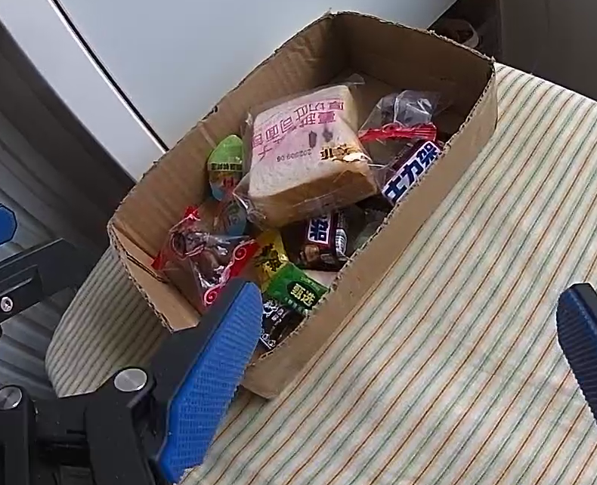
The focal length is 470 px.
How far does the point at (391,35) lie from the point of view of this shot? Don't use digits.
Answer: thirteen inches
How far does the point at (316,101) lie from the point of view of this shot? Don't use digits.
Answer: twelve inches
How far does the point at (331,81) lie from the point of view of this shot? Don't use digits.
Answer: fifteen inches
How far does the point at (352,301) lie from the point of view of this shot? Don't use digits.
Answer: ten inches
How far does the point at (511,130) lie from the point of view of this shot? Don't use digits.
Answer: twelve inches
